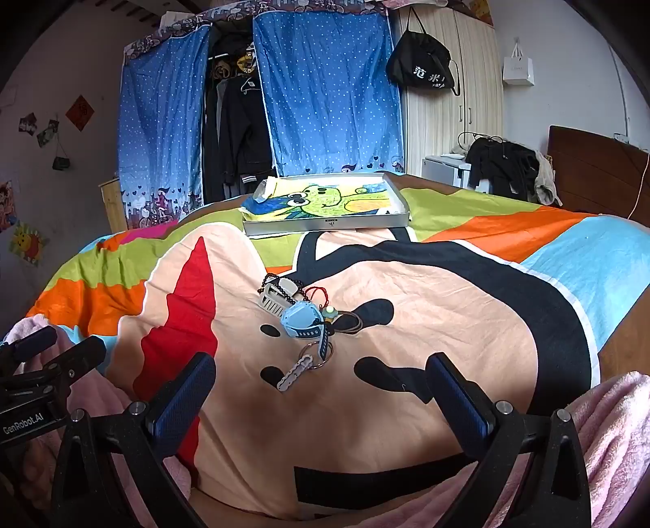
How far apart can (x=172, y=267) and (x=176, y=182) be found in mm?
977

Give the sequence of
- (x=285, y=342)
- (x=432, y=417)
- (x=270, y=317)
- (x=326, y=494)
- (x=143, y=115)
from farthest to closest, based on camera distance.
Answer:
1. (x=143, y=115)
2. (x=270, y=317)
3. (x=285, y=342)
4. (x=432, y=417)
5. (x=326, y=494)

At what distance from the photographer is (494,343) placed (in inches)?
9.26

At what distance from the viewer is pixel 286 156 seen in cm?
110.5

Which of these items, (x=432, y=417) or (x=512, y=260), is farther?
(x=512, y=260)

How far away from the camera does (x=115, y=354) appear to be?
0.266m

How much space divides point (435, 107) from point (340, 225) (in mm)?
1119

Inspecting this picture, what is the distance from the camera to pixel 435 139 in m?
1.087

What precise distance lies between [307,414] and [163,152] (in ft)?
4.720

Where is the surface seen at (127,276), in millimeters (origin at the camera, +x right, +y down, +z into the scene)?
(-477, -15, 481)

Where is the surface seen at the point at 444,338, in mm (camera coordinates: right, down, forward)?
(159, 71, 288)

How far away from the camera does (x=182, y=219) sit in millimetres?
696

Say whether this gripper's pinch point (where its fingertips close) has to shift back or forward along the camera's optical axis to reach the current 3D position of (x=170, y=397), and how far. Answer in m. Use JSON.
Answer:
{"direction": "back", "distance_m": 0.060}

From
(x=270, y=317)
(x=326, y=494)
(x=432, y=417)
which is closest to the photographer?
(x=326, y=494)

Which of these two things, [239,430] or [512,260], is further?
[512,260]

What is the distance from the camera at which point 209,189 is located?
3.890 feet

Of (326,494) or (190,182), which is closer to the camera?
(326,494)

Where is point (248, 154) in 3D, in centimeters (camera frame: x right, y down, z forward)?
(-37.8, -67.1, 115.0)

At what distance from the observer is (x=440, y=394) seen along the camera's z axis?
0.088 metres

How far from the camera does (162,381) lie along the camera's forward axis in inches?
9.17

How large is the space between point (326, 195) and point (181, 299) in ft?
1.415

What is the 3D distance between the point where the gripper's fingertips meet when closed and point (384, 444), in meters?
0.139

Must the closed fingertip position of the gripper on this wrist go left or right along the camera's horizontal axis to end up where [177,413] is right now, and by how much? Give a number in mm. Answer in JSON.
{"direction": "left", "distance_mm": 51}

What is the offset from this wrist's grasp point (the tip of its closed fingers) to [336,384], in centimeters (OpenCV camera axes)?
(1.5, 7.4, 12.6)

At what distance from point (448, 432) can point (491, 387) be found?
0.068 m

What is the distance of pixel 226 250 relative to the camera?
496 millimetres

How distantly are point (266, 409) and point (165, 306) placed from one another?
0.291 meters
